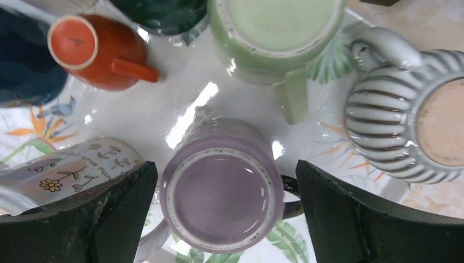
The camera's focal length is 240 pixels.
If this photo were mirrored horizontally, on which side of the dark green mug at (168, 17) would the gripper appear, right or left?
left

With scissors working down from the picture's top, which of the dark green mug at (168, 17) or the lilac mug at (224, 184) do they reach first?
the dark green mug

